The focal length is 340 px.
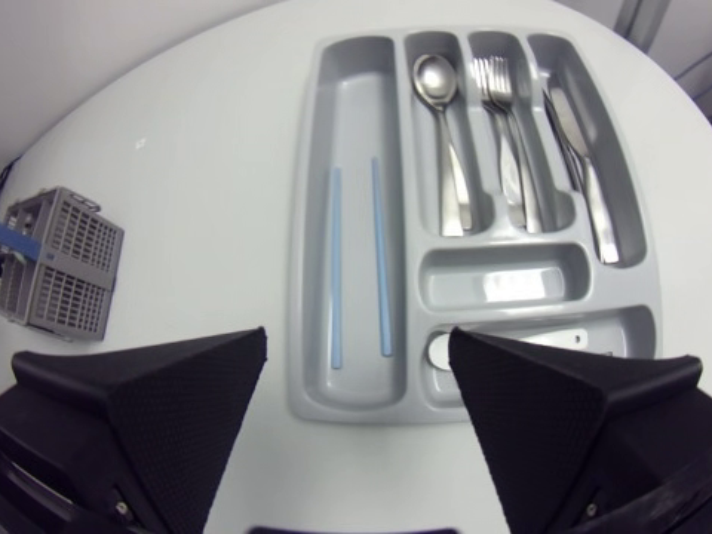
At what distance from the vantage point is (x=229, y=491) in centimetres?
24.1

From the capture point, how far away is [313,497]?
0.23m

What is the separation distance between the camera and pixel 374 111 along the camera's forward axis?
32.2cm

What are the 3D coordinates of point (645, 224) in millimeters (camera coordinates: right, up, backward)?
(226, 29, -189)

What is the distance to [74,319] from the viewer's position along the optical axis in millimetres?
275

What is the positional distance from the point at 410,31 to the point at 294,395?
13.58 inches

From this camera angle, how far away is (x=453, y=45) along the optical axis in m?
0.28

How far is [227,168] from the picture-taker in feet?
1.12

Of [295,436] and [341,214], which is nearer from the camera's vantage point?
[295,436]

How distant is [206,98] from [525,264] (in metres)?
0.44

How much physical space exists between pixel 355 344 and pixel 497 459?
0.18m

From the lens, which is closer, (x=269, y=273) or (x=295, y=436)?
(x=295, y=436)

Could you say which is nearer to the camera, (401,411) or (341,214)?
(401,411)

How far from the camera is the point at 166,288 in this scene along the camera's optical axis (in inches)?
12.36

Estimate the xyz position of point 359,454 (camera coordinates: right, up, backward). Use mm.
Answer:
(2, -146, -234)

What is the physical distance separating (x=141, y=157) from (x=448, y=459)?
506 millimetres

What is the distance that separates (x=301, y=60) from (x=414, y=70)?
6.57 inches

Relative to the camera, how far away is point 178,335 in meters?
0.29

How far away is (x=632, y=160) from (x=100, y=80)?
0.93 meters

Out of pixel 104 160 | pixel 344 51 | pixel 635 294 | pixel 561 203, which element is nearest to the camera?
pixel 635 294

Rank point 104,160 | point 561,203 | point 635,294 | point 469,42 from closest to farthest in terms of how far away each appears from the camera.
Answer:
point 635,294
point 561,203
point 469,42
point 104,160

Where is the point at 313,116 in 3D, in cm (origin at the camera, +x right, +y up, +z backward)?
(-3.7, 13.0, -27.0)

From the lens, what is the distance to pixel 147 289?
319 mm
